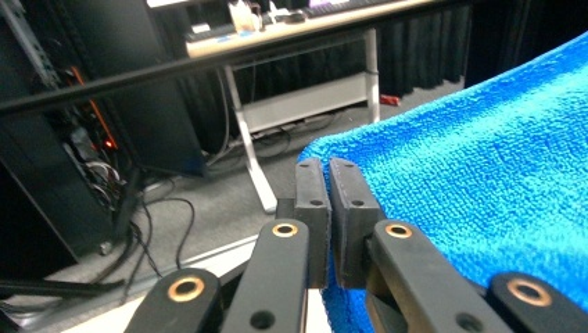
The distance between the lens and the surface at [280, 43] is 86 cm.
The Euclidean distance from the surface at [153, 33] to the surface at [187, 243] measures 85 cm.
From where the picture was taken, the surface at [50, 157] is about 105 cm away.
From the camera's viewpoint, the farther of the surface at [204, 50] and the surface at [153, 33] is the surface at [153, 33].
